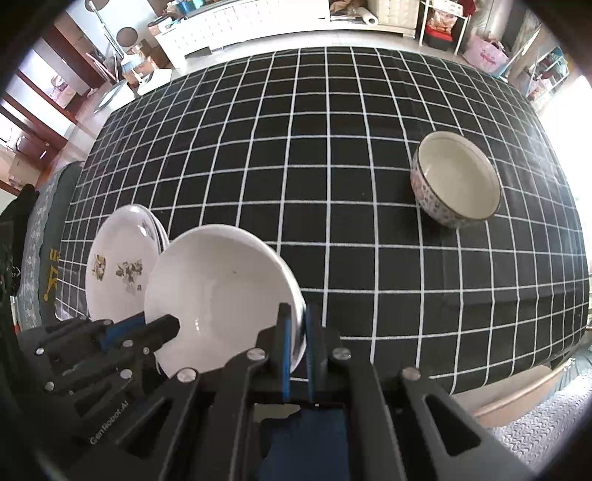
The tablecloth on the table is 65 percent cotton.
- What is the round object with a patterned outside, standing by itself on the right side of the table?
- A patterned bowl
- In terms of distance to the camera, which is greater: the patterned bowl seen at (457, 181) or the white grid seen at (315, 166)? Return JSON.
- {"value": "white grid"}
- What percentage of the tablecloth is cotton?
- The tablecloth is 65 percent cotton.
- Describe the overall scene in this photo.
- A robot gripper reaches over a table covered with a black cloth that has a white grid pattern. A plain white bowl is at the gripper, with flowered plates beside it and a patterned bowl further right. Behind the table is a cluttered room with white furniture and a tiled floor.
